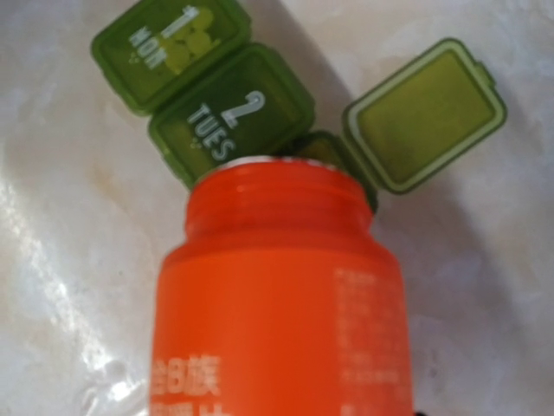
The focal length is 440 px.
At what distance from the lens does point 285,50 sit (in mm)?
140

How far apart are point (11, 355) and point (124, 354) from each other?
4.4 centimetres

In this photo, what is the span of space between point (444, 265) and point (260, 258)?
0.312 feet

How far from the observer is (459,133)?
11.6cm

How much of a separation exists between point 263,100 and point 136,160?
0.168 feet

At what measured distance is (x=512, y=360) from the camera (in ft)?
0.468

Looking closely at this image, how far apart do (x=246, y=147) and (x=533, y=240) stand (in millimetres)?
106

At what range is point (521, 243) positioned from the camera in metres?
0.142

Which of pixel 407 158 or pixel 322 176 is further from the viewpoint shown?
pixel 407 158

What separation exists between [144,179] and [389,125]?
7.8cm

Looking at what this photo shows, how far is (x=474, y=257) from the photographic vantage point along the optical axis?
0.465 feet

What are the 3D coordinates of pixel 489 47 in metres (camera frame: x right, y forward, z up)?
(0.076, 0.140, 0.056)

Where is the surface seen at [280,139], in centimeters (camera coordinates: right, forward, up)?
(0.2, 11.5, 1.8)

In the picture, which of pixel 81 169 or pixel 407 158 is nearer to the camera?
pixel 407 158

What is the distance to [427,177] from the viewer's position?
11.8 centimetres

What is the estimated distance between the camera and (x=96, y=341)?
0.141 meters

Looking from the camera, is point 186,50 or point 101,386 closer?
point 186,50

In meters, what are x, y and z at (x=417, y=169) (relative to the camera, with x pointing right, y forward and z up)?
(0.040, 0.118, 0.011)

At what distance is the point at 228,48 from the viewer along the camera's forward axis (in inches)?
4.45

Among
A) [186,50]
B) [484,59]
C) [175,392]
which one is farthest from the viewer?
[484,59]

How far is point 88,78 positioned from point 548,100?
161 millimetres

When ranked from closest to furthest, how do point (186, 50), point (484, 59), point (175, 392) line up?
point (175, 392)
point (186, 50)
point (484, 59)

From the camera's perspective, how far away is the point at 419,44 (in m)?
0.140
